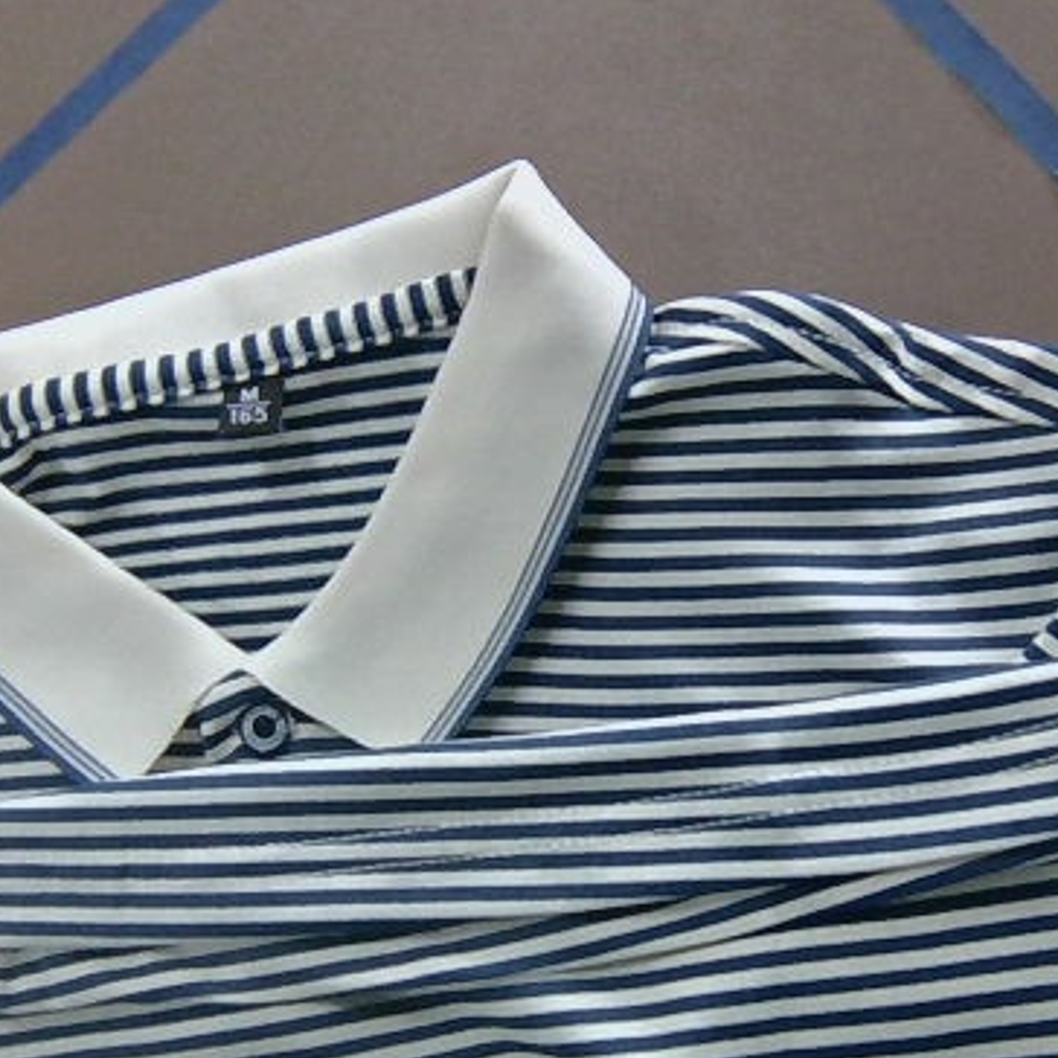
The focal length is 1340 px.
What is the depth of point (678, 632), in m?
0.281
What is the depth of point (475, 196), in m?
0.297
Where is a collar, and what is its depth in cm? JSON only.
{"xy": [59, 632], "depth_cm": 30.2}
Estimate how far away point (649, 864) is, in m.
0.267
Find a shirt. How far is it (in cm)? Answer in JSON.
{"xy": [498, 818], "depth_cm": 27.4}
